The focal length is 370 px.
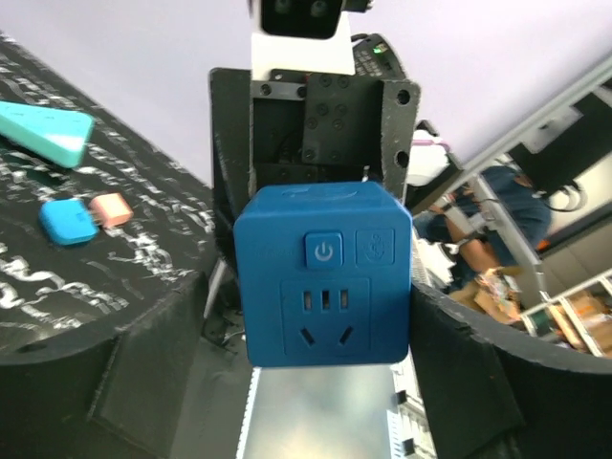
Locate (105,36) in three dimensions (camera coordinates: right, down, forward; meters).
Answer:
(-0.384, -0.374, 0.702)

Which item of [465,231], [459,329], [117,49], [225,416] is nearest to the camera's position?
[459,329]

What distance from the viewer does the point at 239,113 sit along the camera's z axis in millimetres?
187

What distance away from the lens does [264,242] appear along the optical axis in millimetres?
124

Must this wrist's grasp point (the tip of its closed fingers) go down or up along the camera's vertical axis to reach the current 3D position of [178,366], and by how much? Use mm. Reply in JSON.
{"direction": "down", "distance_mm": 21}

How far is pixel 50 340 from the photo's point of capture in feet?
0.245

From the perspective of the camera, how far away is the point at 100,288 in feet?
1.687

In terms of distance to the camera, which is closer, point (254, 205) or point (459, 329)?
point (459, 329)

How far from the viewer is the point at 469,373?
0.267ft

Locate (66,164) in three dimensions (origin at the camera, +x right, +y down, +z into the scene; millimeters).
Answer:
(-368, -104, 563)

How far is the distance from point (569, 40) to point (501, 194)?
0.378m

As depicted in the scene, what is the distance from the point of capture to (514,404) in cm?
6.4

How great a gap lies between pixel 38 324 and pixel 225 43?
22.13 inches

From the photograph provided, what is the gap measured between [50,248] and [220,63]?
454 millimetres

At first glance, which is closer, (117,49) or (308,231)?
(308,231)

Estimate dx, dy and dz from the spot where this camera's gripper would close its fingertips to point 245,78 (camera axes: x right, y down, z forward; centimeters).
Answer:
(-2.9, -9.6, 3.6)

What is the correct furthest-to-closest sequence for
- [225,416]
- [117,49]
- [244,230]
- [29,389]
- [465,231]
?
[465,231], [117,49], [225,416], [244,230], [29,389]

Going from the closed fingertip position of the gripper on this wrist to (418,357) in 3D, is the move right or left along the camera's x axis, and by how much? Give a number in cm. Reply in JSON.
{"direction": "right", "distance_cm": 3.7}

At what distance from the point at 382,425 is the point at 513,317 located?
3527 millimetres

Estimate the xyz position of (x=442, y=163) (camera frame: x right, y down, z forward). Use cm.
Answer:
(18.9, -9.7, 52.2)

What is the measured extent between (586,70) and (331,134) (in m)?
0.749

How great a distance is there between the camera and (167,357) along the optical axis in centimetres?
10.3

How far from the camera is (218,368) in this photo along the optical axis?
56.5cm

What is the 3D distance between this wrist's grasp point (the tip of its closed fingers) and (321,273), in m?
0.024

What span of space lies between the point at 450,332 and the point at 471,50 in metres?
0.755

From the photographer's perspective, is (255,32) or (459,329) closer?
(459,329)

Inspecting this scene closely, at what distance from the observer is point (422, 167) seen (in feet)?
1.673
